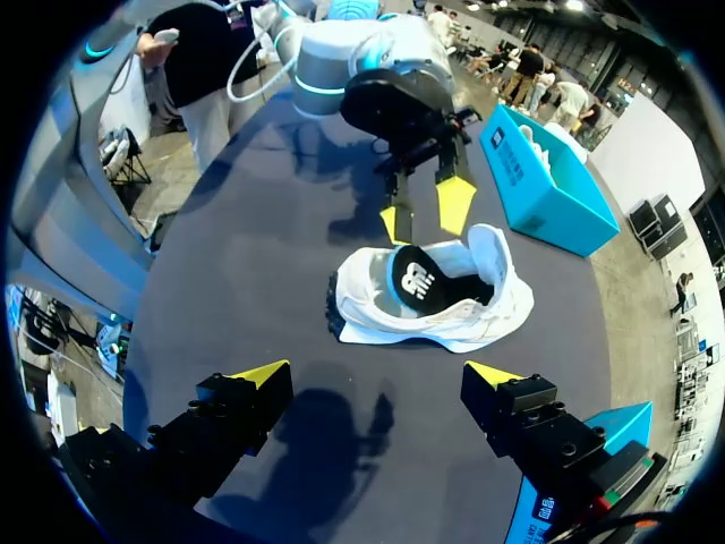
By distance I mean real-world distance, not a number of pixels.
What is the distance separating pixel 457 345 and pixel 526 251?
10.78 inches

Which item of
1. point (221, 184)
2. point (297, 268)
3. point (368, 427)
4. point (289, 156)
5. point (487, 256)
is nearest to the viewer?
point (487, 256)

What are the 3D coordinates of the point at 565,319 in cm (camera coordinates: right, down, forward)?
(37.8, 8.2, 36.7)

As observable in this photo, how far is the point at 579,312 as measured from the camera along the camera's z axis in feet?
1.259

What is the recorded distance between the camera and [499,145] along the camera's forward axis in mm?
474

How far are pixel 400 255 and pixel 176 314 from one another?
0.319 metres

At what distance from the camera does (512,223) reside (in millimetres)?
424

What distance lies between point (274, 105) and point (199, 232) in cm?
45.1

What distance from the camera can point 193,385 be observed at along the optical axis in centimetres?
21.6

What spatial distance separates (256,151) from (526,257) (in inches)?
23.33

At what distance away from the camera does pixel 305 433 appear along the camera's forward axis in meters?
0.228

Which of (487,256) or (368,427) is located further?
(368,427)

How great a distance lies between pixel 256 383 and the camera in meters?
0.072

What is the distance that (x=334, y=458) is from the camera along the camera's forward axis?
8.68 inches

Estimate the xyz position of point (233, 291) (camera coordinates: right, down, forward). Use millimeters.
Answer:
(-196, 18, 281)

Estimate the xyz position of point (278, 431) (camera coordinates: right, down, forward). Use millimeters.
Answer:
(-119, 180, 222)

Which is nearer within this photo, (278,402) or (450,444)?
(278,402)

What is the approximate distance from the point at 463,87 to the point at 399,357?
467.6 cm

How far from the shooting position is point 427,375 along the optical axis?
0.933 feet

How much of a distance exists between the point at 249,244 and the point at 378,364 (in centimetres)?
24.9

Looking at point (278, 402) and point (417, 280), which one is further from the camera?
point (417, 280)

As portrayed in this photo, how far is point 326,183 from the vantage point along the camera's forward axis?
0.389 m

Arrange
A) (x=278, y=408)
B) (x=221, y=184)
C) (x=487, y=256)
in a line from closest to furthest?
(x=278, y=408), (x=487, y=256), (x=221, y=184)
